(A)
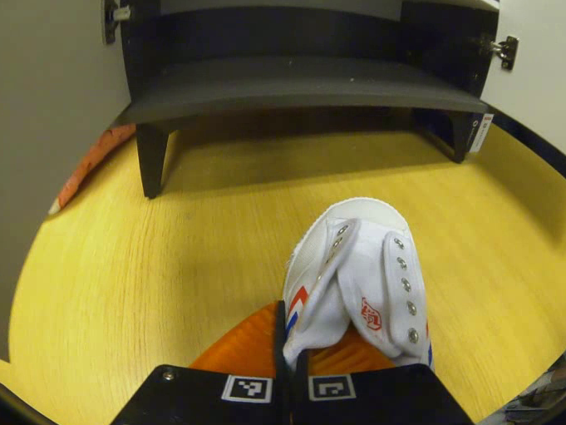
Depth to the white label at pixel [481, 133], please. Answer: 36.8cm
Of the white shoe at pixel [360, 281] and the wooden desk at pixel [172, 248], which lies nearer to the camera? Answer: The white shoe
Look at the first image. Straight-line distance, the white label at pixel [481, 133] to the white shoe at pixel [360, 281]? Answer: 45.3cm
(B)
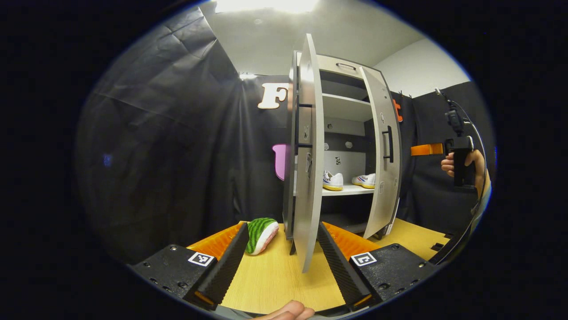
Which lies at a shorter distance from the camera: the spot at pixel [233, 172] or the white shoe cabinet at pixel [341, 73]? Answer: The white shoe cabinet at pixel [341, 73]
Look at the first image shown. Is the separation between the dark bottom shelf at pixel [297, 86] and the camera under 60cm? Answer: Yes
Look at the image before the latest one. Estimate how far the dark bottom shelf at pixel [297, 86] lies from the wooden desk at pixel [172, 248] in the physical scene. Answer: 21.9cm
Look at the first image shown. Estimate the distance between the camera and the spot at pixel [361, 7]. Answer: 35.2cm
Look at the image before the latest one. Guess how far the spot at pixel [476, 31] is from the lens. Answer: 22.0cm
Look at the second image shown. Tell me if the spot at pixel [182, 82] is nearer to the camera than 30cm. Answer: No
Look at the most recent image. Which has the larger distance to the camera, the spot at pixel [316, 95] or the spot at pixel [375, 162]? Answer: The spot at pixel [375, 162]
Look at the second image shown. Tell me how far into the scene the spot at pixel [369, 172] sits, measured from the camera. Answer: 75.1cm
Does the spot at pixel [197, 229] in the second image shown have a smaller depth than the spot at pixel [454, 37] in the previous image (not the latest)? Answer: No
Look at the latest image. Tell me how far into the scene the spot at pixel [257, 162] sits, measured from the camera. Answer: 108.3cm
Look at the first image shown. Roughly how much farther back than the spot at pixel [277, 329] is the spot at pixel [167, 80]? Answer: 14.5cm
